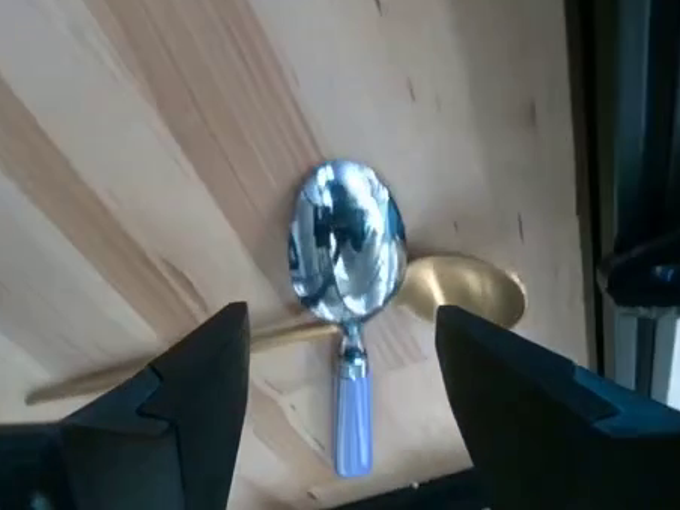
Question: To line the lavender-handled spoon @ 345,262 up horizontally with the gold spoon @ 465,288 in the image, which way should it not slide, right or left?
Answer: Left.

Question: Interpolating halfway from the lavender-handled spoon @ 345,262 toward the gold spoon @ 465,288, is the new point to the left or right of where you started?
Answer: Right.

